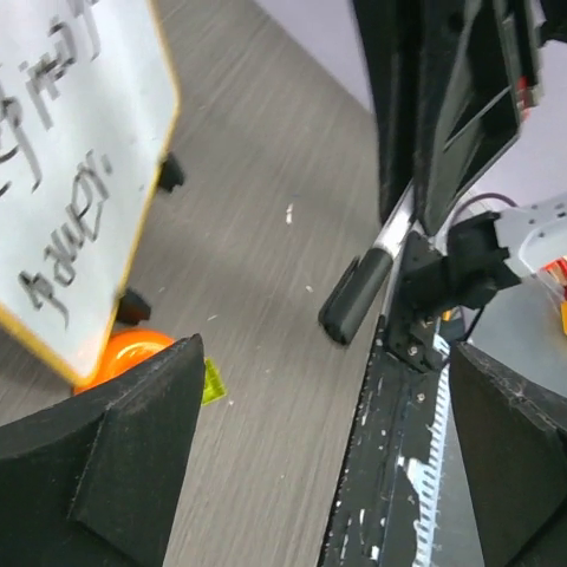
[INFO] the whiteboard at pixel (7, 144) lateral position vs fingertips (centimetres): left: 15.6
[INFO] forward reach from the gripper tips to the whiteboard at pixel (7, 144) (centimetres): 13.0
